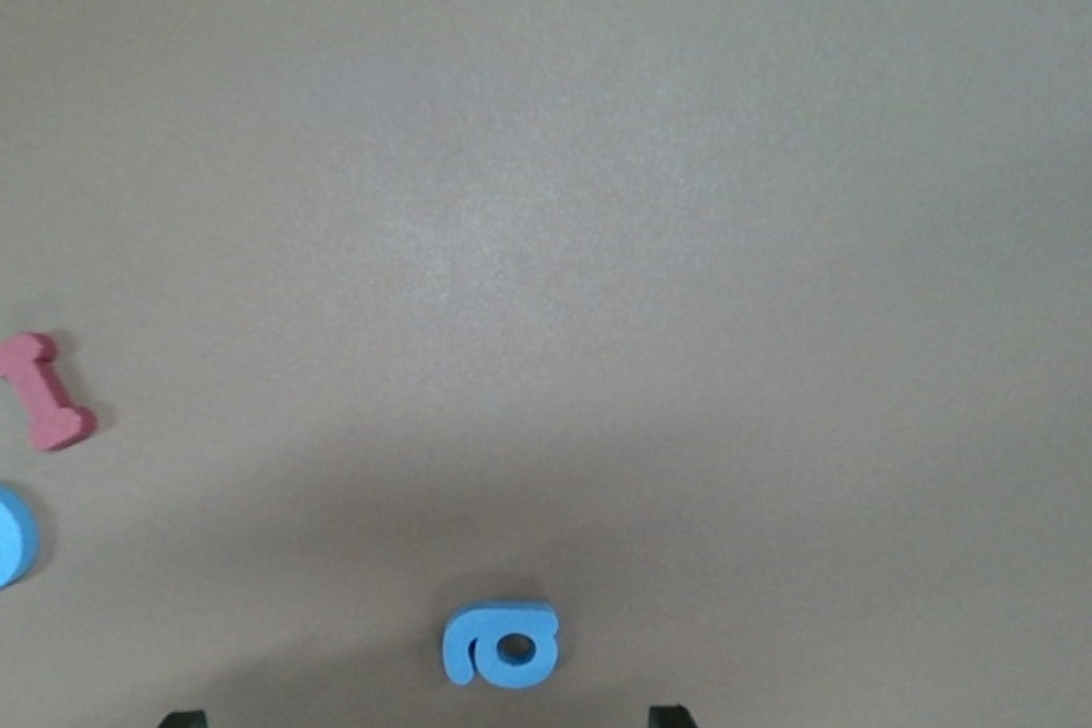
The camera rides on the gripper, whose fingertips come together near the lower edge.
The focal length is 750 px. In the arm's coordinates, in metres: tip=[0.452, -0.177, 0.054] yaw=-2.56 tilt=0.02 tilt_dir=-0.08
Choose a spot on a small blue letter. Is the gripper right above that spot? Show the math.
Small blue letter: pixel (472, 638)
Where the gripper would land: (446, 628)
Offset right in the image ~ 0.007 m
Offset up in the image ~ -0.004 m
Image right, in the arm's axes = (cos(yaw), sin(yaw)) = (cos(-2.56), sin(-2.56)) = (-0.836, -0.549)
Image up, in the arm's axes = (-sin(yaw), cos(yaw)) = (0.549, -0.836)
Move = offset right * image right + offset up * image up = 0.007 * (-0.836, -0.549) + (-0.004) * (0.549, -0.836) = (-0.008, 0.000) m
New position = tip + move = (0.452, -0.177) + (-0.008, 0.000) = (0.444, -0.177) m
Length of the move = sqrt((-0.008)**2 + 0.000**2) = 0.008 m
Lined up (within 0.02 m)? 0.008 < 0.02, so yes
